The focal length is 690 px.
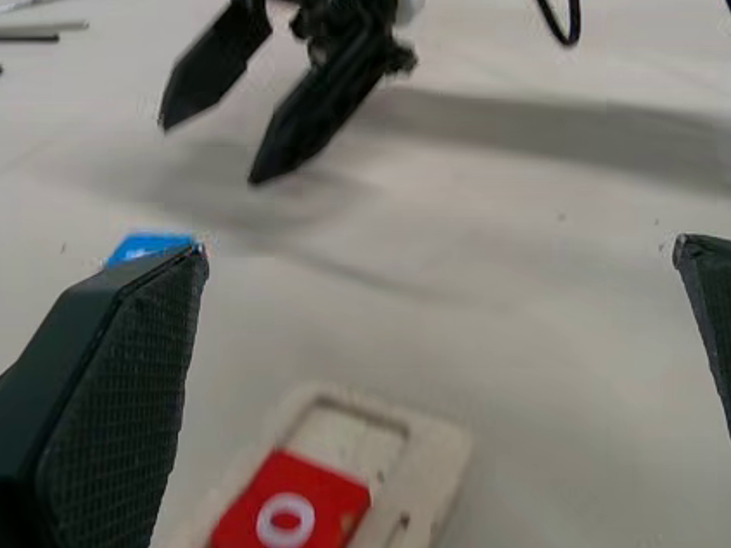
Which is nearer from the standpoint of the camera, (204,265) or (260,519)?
(204,265)

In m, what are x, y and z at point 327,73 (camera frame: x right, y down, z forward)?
(-0.015, -0.081, 0.272)

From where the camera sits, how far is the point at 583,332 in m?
0.223

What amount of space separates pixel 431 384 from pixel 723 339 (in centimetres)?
12.9

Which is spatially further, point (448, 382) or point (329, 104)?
point (329, 104)

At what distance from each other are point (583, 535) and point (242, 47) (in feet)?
0.832

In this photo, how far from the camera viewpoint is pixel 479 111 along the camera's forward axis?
35.8 centimetres

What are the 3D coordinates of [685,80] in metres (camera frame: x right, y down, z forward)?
(0.178, -0.108, 0.365)

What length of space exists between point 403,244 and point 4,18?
20.68 inches

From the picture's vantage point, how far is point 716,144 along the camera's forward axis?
0.310m

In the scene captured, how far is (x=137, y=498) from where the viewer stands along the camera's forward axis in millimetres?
77

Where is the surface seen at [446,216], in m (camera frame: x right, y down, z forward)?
(0.034, -0.024, 0.284)

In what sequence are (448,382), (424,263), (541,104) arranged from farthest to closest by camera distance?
(541,104) > (424,263) > (448,382)

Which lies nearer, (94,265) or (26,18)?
(94,265)

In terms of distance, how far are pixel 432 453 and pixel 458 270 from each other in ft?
0.271

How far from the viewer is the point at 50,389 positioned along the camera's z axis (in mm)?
64

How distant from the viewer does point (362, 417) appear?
20.5 cm

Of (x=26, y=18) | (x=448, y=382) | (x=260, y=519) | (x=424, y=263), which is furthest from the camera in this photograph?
(x=26, y=18)

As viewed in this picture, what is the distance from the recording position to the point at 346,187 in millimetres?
311

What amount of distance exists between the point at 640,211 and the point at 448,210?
0.257 feet

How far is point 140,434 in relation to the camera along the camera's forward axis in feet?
0.256

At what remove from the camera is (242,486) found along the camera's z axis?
0.621 ft

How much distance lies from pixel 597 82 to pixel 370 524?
0.958 ft
